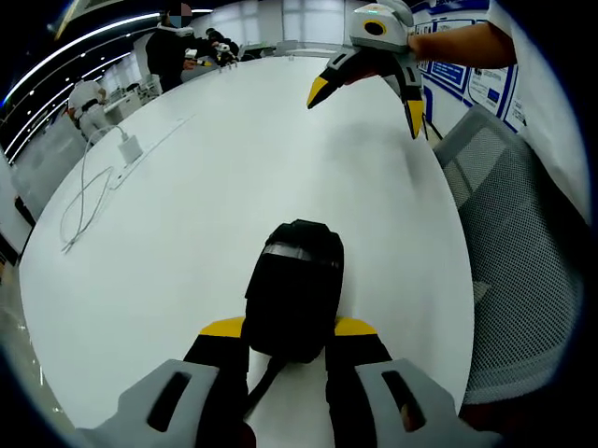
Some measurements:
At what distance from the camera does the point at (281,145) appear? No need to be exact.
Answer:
about 30 cm
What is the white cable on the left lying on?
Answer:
the white table
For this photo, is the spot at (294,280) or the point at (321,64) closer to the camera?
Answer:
the spot at (294,280)
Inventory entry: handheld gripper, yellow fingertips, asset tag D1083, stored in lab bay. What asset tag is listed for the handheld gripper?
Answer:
D1083
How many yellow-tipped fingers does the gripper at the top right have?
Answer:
two
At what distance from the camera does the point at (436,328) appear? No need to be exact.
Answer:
about 14 cm
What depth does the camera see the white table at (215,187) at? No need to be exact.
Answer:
about 24 cm
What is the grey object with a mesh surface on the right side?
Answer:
a chair
